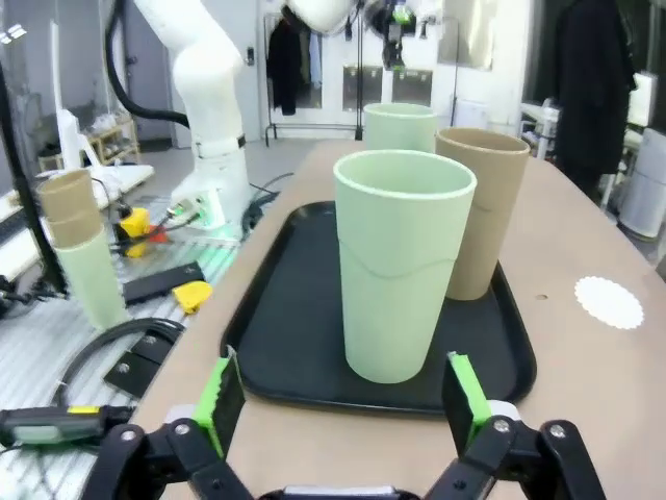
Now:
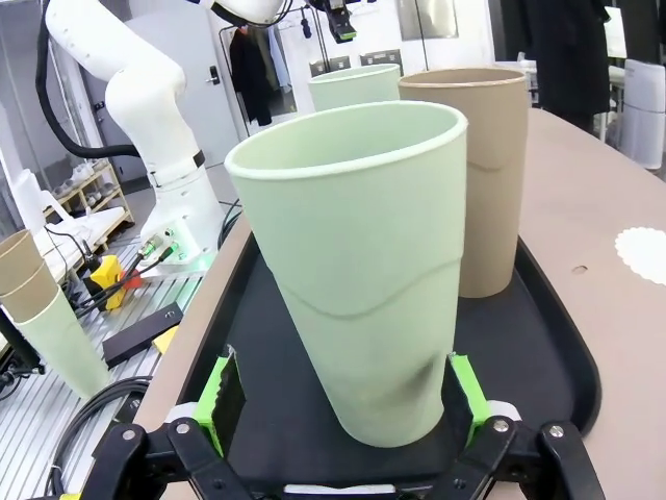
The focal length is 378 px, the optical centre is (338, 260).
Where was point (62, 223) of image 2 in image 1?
[91, 168]
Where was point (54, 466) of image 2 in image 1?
[62, 383]
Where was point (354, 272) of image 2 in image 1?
[398, 252]
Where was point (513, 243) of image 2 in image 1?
[493, 265]
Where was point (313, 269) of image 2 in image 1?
[376, 246]
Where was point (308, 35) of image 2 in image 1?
[348, 38]
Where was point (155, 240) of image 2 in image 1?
[185, 203]
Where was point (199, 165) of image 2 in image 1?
[240, 146]
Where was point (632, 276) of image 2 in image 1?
[581, 312]
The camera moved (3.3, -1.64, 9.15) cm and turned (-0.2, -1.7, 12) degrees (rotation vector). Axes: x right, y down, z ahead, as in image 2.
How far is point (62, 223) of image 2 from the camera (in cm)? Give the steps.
In image 1: (91, 168)
Lens distortion: too large to triangulate
Estimated depth ≈ 92.4 cm
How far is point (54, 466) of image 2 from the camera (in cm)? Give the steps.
In image 1: (62, 383)
Lens distortion: too large to triangulate
Estimated depth ≈ 33.0 cm
